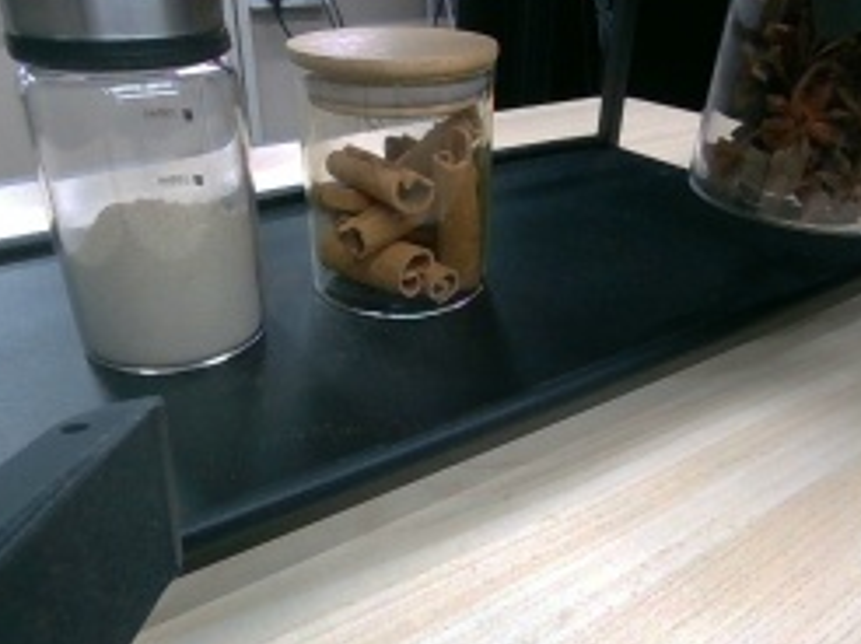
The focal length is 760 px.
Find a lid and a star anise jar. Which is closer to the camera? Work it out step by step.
Lid: at (99, 12), depth ≈ 18.8 cm
Star anise jar: at (824, 106), depth ≈ 21.9 cm
Compare the depths: 18.8 < 21.9
Answer: lid
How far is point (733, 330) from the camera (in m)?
0.273
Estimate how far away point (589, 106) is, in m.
0.675
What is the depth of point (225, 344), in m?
0.245
